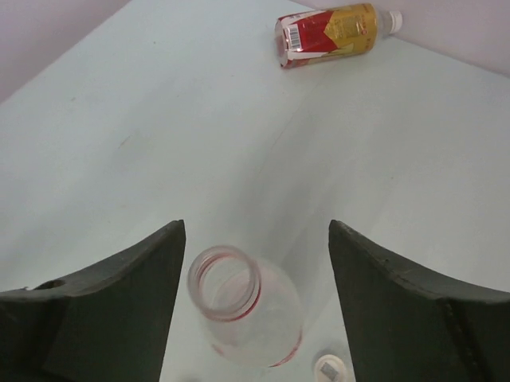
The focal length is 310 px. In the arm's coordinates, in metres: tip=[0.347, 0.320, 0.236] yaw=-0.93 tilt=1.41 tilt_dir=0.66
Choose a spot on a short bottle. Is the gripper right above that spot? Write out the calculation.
Short bottle: pixel (245, 298)
Where the gripper would land: (280, 307)
Gap right in the image ~ -0.039 m
Gap up in the image ~ 0.011 m
Image right, in the arm's axes = (cos(yaw), sin(yaw)) = (cos(-0.93), sin(-0.93)) = (0.598, -0.802)
Image up, in the arm's axes = (-sin(yaw), cos(yaw)) = (0.802, 0.598)
Move = gap right * image right + gap up * image up = -0.039 * (0.598, -0.802) + 0.011 * (0.802, 0.598) = (-0.014, 0.038) m
Goal = tip + move = (0.347, 0.320) + (-0.014, 0.038) = (0.333, 0.358) m
Distance to move = sqrt((-0.014)**2 + 0.038**2) = 0.040 m
Lined up (within 0.02 m)? 0.040 >= 0.02, so no
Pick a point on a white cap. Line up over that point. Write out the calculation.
White cap: pixel (330, 369)
Where the gripper would land: (280, 307)
Gap right in the image ~ 0.046 m
Gap up in the image ~ -0.059 m
Image right, in the arm's axes = (cos(yaw), sin(yaw)) = (cos(-0.93), sin(-0.93)) = (0.598, -0.802)
Image up, in the arm's axes = (-sin(yaw), cos(yaw)) = (0.802, 0.598)
Move = gap right * image right + gap up * image up = 0.046 * (0.598, -0.802) + (-0.059) * (0.802, 0.598) = (-0.020, -0.072) m
Goal = tip + move = (0.347, 0.320) + (-0.020, -0.072) = (0.327, 0.248) m
Distance to move = sqrt((-0.020)**2 + (-0.072)**2) = 0.075 m
Lined up already (within 0.02 m)? 0.075 >= 0.02, so no
